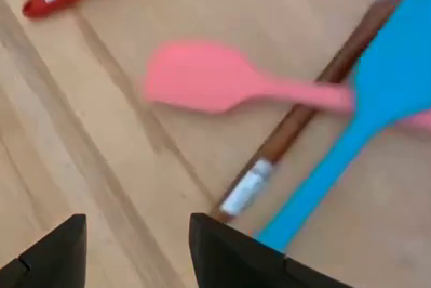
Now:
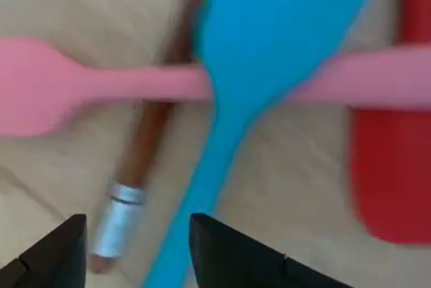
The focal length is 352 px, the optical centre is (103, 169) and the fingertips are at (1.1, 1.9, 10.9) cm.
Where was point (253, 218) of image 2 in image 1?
[356, 211]
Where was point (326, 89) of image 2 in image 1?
out of view
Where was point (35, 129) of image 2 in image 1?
[211, 108]
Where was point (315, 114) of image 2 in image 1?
[426, 140]
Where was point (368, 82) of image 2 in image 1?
out of view
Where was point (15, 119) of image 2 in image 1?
[196, 99]
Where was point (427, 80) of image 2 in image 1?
out of view
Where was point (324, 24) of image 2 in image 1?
out of view
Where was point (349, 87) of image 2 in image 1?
out of view
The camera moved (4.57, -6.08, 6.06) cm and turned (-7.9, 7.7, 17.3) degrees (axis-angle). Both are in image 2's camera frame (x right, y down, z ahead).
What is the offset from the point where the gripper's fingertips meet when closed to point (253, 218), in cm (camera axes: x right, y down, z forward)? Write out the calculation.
In image 1: (356, 211)
Lens distortion: small
Without the rotation = (356, 211) rotated by (7.9, -7.7, -17.3) degrees = (286, 97)
Parallax in y = 97 - 218 = -121 px
Pixels from centre = 97 - 169 = -72 px
Depth = (focal length · move down - pixels from centre · move ahead) / parallax = (352 · (-6.08) - (-72) · 6.06) / (-121) = (-2140.16 - (-436.32)) / (-121) = -1703.84 / (-121) = 14.1 cm
Right of the camera = (x - centre x) · depth / focal length = (253 - 103) · 14.1 / 352 = 6.0 cm
Down from the camera = (y - centre y) · depth / focal length = (218 - 169) · 14.1 / 352 = 2.0 cm
From the fingertips = (right, down, depth) - fingertips = (6.0, 2.0, 14.1) - (1.1, 1.9, 10.9) = (4.9, 0.1, 3.2) cm
Is that point where the fingertips would close? no
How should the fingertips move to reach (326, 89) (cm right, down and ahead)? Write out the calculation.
In image 1: out of view, so can't triangulate
Estimated depth ≈ 11.1 cm
Right of the camera = (x - centre x) · depth / focal length = (326 - 103) · 11.1 / 352 = 7.0 cm
Down from the camera = (y - centre y) · depth / focal length = (89 - 169) · 11.1 / 352 = -2.5 cm
From the fingertips = (right, down, depth) - fingertips = (7.0, -2.5, 11.1) - (1.1, 1.9, 10.9) = (5.9, -4.4, 0.2) cm
Is that point where the fingertips would close? no
